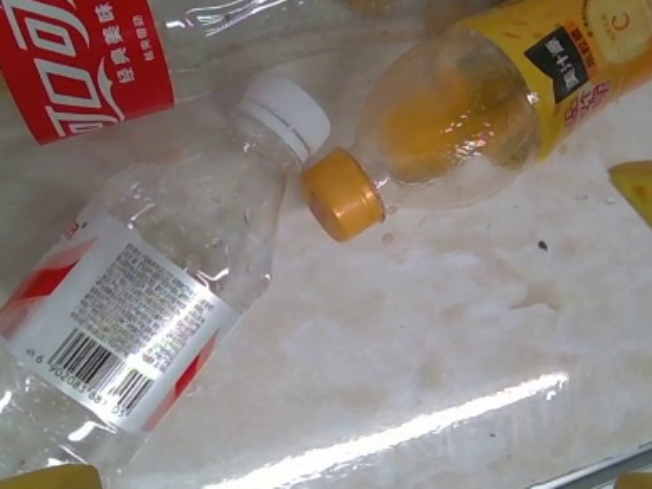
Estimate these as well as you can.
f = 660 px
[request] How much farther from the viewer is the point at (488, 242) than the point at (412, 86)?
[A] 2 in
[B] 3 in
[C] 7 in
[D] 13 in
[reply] A
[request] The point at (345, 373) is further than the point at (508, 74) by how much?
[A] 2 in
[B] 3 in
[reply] A
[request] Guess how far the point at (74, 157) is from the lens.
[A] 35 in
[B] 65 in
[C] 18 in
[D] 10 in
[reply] D
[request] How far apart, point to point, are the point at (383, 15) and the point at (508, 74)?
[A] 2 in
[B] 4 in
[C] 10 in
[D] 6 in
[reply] A
